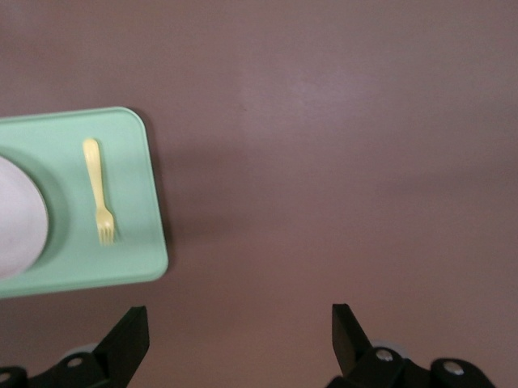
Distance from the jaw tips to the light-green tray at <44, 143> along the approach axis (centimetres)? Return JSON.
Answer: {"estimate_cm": 29.9}
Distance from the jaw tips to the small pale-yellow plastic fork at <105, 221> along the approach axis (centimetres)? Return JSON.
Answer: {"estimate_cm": 31.1}
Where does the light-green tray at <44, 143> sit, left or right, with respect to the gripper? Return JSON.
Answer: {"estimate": "left"}
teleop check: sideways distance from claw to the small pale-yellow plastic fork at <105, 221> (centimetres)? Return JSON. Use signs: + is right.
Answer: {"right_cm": -22.2}
